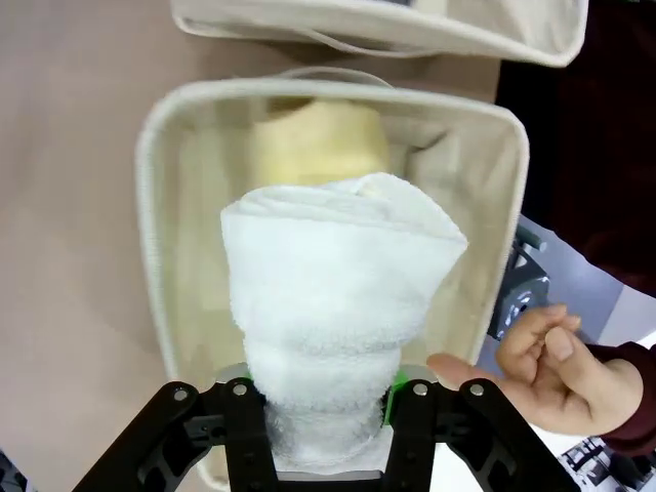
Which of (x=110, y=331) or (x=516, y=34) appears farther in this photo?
(x=110, y=331)

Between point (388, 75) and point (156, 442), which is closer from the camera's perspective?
point (156, 442)

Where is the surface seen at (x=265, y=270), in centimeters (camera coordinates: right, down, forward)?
(-1.7, 0.5, 10.1)

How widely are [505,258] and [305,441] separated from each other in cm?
19.9

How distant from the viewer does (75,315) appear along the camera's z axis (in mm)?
272

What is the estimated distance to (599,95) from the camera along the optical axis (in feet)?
0.988

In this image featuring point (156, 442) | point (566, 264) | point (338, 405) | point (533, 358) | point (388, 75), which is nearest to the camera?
point (156, 442)

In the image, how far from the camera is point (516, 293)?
1221 millimetres

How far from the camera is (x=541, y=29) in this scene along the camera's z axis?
6.61 inches

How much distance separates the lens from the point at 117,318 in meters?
0.287

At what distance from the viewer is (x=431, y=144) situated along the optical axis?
0.937 ft

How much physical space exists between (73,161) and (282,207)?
8.66 inches

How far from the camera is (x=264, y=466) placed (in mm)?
77

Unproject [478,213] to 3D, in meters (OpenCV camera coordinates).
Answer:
(0.114, -0.030, 0.269)

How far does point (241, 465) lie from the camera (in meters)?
0.077

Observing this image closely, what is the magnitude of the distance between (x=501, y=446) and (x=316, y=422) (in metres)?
0.056

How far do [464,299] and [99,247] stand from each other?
300 millimetres

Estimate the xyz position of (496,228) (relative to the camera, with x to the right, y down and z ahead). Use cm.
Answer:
(12.0, -1.8, 24.8)

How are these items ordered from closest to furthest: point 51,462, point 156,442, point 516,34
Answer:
point 156,442 < point 516,34 < point 51,462

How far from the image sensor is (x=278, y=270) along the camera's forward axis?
0.327ft

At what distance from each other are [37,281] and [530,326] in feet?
1.244

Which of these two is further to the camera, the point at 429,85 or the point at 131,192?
the point at 429,85

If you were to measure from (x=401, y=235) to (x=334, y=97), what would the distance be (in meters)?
0.090
